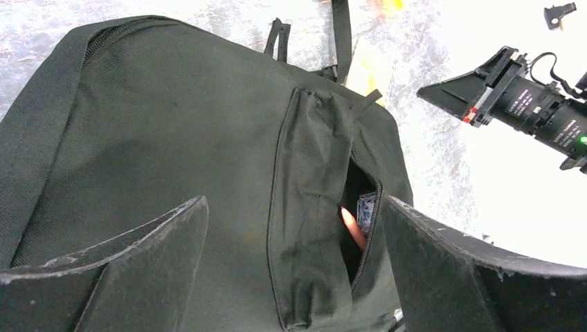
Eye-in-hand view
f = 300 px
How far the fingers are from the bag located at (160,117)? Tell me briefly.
About 14.8 cm from the bag located at (160,117).

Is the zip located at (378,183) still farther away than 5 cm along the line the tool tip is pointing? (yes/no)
yes

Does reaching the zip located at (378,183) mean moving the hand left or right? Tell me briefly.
The answer is right.

